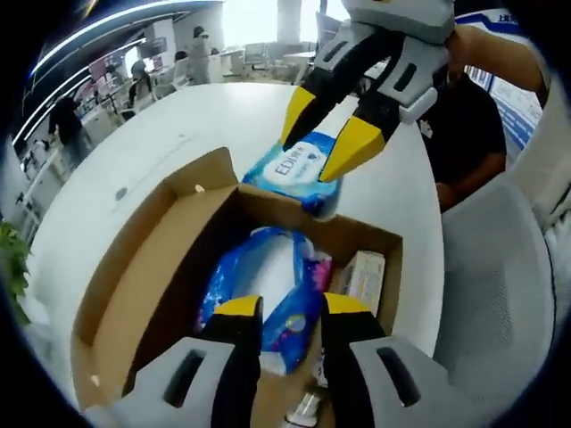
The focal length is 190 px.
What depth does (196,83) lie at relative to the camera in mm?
2502

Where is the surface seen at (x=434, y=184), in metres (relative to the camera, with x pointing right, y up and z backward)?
(0.297, 0.059, -0.311)

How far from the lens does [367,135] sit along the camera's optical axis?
93 millimetres

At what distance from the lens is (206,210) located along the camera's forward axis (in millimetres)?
156

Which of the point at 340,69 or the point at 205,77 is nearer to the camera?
the point at 340,69

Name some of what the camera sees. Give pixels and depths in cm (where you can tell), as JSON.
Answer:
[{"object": "cardboard shoe box", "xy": [143, 267], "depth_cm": 15.0}, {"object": "blue EDI wipes pack", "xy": [299, 165], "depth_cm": 26.1}, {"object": "small white carton", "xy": [361, 276], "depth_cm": 14.1}, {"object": "grey chair", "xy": [508, 294]}, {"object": "blue soft pack", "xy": [268, 285], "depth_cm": 14.4}]

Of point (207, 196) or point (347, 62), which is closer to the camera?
point (347, 62)

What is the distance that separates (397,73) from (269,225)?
0.168 m

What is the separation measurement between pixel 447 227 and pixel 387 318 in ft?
0.833

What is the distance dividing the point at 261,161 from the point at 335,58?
0.607ft

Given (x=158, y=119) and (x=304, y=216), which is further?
(x=158, y=119)

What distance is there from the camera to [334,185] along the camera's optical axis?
24.9 cm

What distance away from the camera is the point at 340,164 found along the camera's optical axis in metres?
0.107

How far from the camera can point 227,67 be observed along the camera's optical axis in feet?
10.896

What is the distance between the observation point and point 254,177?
245 mm

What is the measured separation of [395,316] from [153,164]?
1.574ft

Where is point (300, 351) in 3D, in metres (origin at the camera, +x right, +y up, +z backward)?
(0.006, -0.118, -0.127)

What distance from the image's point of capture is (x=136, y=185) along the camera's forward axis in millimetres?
290
